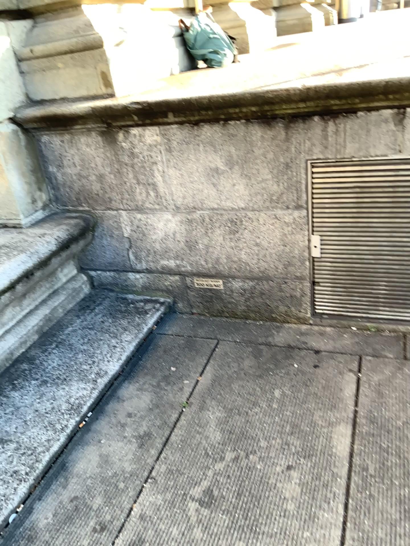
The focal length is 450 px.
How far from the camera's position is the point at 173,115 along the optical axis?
218cm

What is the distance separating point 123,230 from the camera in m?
2.71

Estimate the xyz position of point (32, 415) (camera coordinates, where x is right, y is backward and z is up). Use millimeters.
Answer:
(-775, -2037, -672)

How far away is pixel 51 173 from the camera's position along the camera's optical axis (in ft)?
8.85

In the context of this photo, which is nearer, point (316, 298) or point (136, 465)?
point (136, 465)

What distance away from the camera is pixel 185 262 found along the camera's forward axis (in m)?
2.65

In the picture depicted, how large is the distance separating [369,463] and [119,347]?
1.33 m

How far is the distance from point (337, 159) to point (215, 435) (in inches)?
52.7

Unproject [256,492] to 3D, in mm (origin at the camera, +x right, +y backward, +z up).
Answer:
(193, -1672, -836)

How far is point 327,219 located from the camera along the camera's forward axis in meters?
2.21

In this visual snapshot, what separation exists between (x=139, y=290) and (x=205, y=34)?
1741 mm

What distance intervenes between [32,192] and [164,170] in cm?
77

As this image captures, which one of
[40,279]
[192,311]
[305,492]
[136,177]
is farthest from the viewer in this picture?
[192,311]

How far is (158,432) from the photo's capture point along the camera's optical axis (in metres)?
2.01

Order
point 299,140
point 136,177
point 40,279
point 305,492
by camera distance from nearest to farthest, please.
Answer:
point 305,492 < point 299,140 < point 40,279 < point 136,177

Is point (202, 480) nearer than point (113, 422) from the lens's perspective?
Yes

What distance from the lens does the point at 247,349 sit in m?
2.45

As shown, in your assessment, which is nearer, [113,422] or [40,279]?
[113,422]

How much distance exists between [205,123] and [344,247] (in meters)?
0.91

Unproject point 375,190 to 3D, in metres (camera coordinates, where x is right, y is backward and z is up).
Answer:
(0.78, -2.06, 0.35)

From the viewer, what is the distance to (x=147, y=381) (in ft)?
7.60

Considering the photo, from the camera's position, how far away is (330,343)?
2.40m

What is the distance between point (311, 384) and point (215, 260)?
85 centimetres
